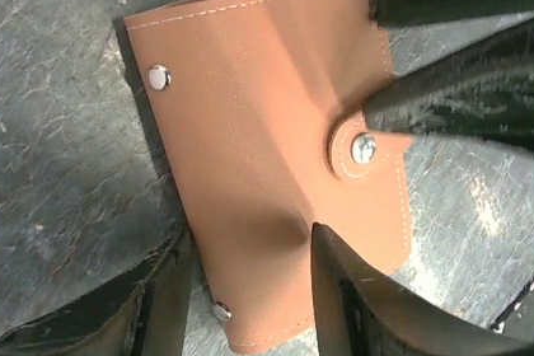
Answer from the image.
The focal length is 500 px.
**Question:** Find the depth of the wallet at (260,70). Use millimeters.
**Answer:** 134 mm.

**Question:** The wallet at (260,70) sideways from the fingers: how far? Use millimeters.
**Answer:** 4 mm to the right.

